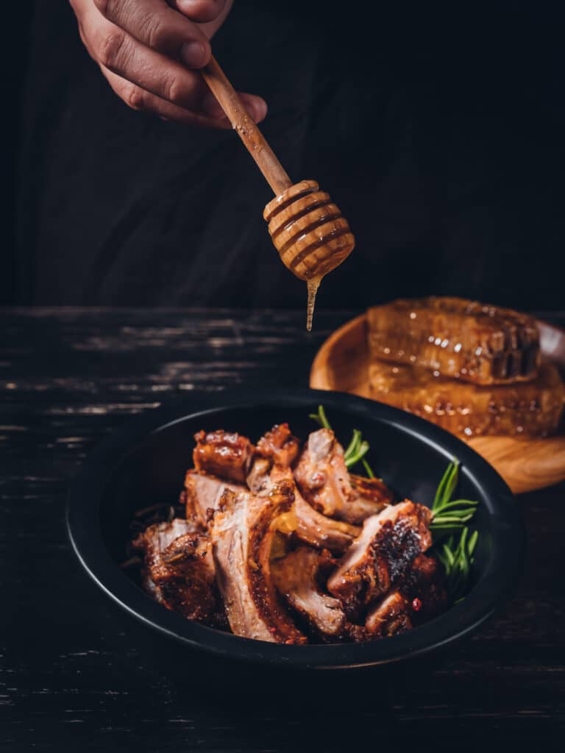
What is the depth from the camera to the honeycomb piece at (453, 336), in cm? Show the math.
Edges: (366, 320), (540, 355)
True size across the view: about 11.0 cm
Size in pixels = sqrt((540 - 366)^2 + (355 - 320)^2) = 177 px
Focal length: about 1170 px
Depth = focal length * true size / size in pixels = 1170 * 11.0 / 177 = 72.7 cm
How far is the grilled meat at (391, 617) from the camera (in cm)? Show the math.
Edges: (364, 624), (411, 624)
True size across the view: about 2.1 cm
Size in pixels = 411 - 364 = 47 px
Depth = focal length * true size / size in pixels = 1170 * 2.1 / 47 = 52.3 cm
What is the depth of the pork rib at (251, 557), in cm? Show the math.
Edges: (248, 490), (267, 642)
True size across the view: about 6.7 cm
Size in pixels = sqrt((267 - 248)^2 + (642 - 490)^2) = 153 px
Depth = focal length * true size / size in pixels = 1170 * 6.7 / 153 = 51.2 cm
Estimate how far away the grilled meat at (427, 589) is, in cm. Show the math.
Edges: (424, 554), (424, 622)
True size across the view: about 3.1 cm
Size in pixels = 622 - 554 = 68 px
Depth = focal length * true size / size in pixels = 1170 * 3.1 / 68 = 53.3 cm
